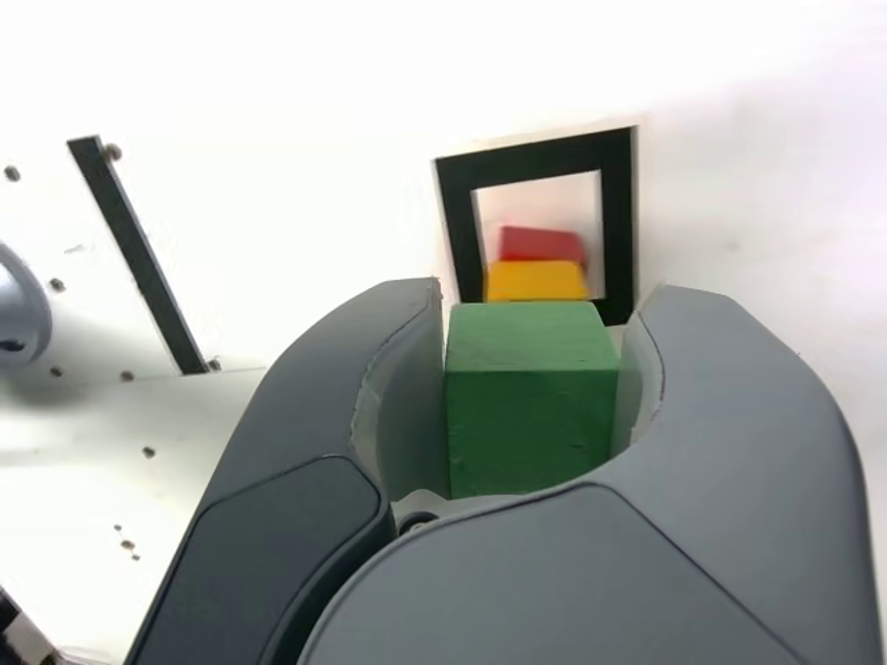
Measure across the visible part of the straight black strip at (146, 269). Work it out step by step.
True span ~ 14.8 cm
Endpoints: (81, 138), (198, 373)
Apparent span = sqrt((198 - 81)**2 + (373 - 138)**2) = 263 px
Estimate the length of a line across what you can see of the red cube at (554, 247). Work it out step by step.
True span ~ 4.3 cm
Endpoints: (501, 241), (585, 251)
Apparent span = sqrt((585 - 501)**2 + (251 - 241)**2) = 85 px
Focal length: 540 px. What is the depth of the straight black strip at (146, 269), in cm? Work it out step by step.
Distance from the camera = focal length * true span / apparent span = 540 * 14.8 / 263 = 30.4 cm
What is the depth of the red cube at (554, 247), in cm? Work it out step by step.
Distance from the camera = focal length * true span / apparent span = 540 * 4.3 / 85 = 27.3 cm
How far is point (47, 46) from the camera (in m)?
0.260
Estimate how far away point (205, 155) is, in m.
0.280
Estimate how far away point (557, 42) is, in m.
0.239
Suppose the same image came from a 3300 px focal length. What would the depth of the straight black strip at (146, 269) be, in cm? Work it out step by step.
Distance from the camera = focal length * true span / apparent span = 3300 * 14.8 / 263 = 185.7 cm
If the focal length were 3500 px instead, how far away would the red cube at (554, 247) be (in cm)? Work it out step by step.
Distance from the camera = focal length * true span / apparent span = 3500 * 4.3 / 85 = 177.1 cm
